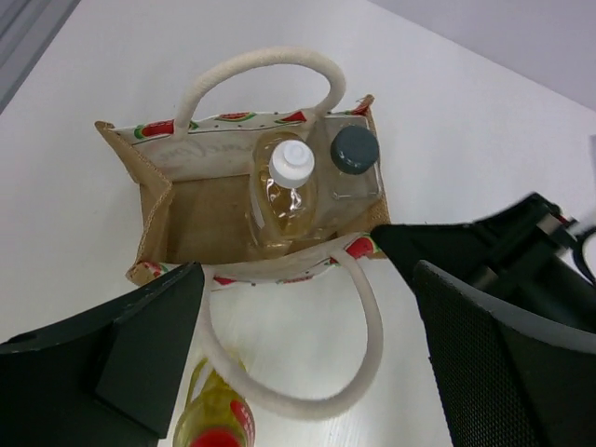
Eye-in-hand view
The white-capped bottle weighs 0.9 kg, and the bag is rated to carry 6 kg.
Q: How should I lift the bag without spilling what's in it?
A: By both handles, keeping it upright
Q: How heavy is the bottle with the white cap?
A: 0.9 kg
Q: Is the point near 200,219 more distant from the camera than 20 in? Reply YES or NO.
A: NO.
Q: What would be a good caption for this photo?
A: A robot gripper hovers over an open bag holding two capped bottles.
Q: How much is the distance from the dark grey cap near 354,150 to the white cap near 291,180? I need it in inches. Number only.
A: 2.1
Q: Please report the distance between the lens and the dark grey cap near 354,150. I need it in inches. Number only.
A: 10.4
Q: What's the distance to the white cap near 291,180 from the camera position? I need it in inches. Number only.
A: 10.0
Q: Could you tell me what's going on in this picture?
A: A gripper with dark fingers is held above an open bag with thick pale handles and a colourful patterned rim. Two bottles stand inside it, one with a white cap and one with a dark cap. Another bottle with a red cap is outside the bag, on a pale surface.
